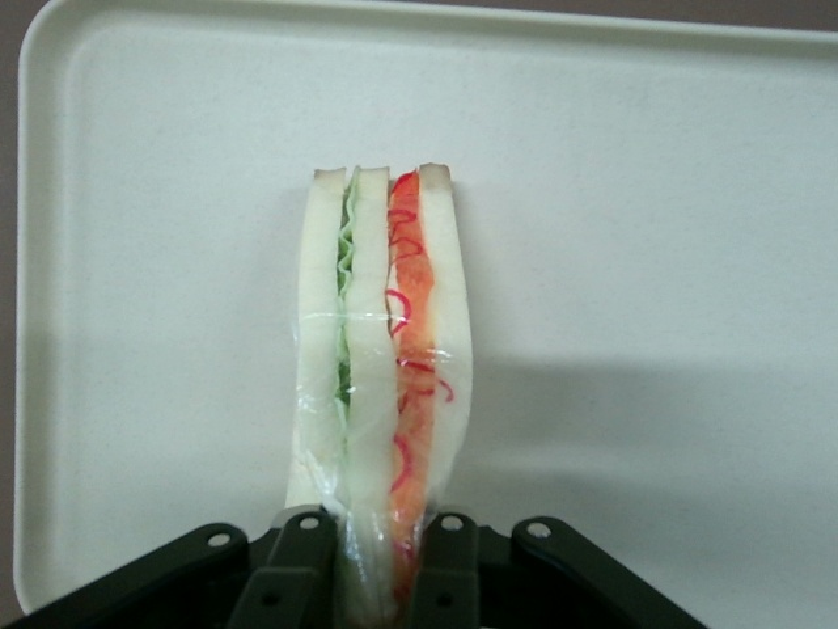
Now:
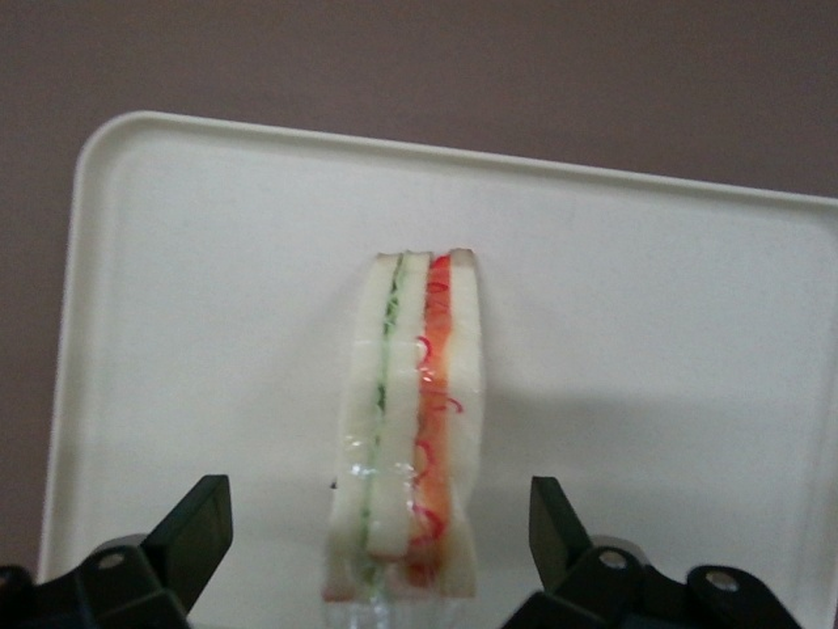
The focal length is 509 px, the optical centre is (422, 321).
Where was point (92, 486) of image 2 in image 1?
[69, 454]
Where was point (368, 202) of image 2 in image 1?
[385, 93]
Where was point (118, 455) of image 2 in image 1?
[97, 417]
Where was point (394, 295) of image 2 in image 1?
moved
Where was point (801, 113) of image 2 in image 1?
out of view
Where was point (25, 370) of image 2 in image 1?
out of view
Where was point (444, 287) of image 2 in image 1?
moved
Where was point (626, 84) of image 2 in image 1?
out of view
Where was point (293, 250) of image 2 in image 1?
[295, 159]
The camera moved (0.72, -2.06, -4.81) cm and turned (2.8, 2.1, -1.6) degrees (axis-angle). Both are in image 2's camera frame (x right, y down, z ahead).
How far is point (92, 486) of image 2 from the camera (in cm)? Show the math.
In image 1: (69, 454)
Lens distortion: small
With the camera's turn undone = (69, 454) rotated by (-2.8, -2.1, 1.6) degrees = (31, 474)
Disparity in x = 31 - 92 = -61 px
Pixels from centre = 31 - 422 = -391 px
Depth = (focal length × move right - pixels from centre × move ahead) / disparity = (509 × 0.72 - (-391) × (-4.81)) / (-61) = (366.48 - 1880.71) / (-61) = -1514.23 / (-61) = 24.8 cm
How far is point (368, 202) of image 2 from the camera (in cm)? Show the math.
In image 1: (385, 93)
Lens distortion: small
With the camera's turn undone = (385, 93) rotated by (-2.8, -2.1, 1.6) degrees = (373, 120)
Disparity in y = 120 - 202 = -82 px
Pixels from centre = 120 - 321 = -201 px
Depth = (focal length × move down - pixels from centre × move ahead) / disparity = (509 × (-2.06) - (-201) × (-4.81)) / (-82) = (-1048.54 - 966.81) / (-82) = -2015.35 / (-82) = 24.6 cm
